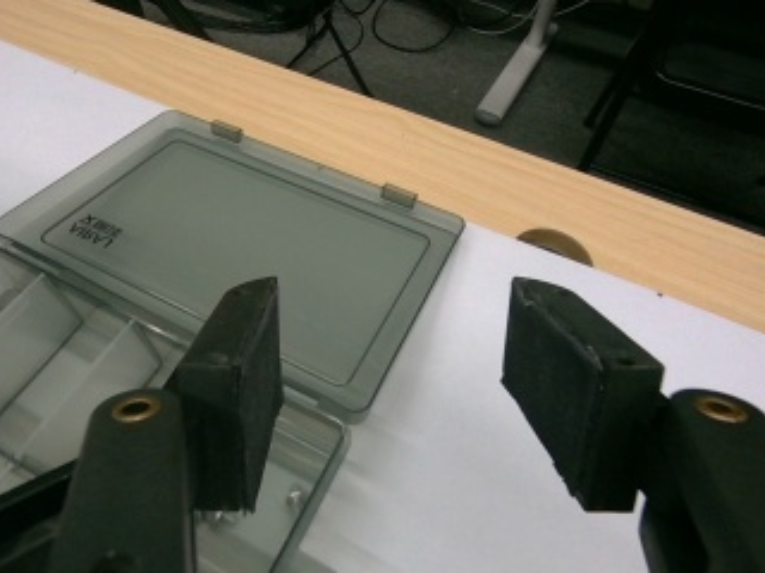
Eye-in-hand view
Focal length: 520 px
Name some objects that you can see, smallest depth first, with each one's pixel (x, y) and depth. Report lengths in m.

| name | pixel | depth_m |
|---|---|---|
| small metal screw | [295, 500] | 0.211 |
| white metal desk leg | [496, 103] | 1.348 |

